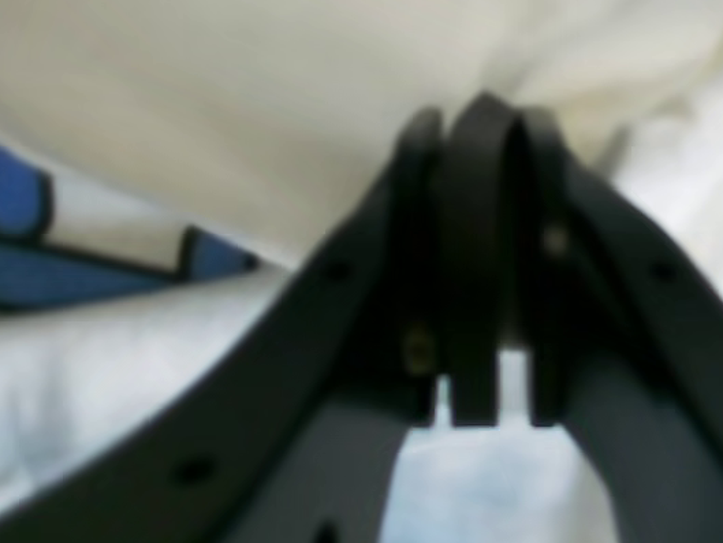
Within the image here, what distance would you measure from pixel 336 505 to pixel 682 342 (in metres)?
0.04

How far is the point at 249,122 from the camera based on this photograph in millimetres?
167

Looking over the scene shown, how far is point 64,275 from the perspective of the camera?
0.604 feet

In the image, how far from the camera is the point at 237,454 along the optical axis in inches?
2.51

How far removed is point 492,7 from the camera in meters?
0.15

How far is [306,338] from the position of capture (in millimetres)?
77

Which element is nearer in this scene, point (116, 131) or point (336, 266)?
point (336, 266)

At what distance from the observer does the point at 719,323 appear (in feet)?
0.23

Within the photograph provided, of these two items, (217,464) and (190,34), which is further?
(190,34)

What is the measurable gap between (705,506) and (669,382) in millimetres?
11

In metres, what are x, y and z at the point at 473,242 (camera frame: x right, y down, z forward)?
(0.014, -0.004, 0.090)

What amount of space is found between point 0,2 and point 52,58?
18mm

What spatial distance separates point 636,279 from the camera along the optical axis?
0.08m

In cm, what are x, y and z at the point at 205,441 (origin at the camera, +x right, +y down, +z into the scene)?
(-1.2, 1.4, 6.6)

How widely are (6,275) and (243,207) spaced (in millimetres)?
61

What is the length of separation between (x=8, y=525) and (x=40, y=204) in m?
0.14

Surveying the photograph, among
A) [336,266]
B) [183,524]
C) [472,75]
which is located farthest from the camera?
[472,75]

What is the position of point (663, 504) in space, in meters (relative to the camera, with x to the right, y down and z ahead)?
(0.029, 0.022, 0.070)

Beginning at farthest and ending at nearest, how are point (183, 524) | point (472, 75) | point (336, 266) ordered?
point (472, 75) > point (336, 266) > point (183, 524)

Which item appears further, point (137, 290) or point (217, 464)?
point (137, 290)

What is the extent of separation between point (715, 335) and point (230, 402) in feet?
0.15

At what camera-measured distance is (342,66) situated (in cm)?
16.1

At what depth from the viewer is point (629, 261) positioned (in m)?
0.08
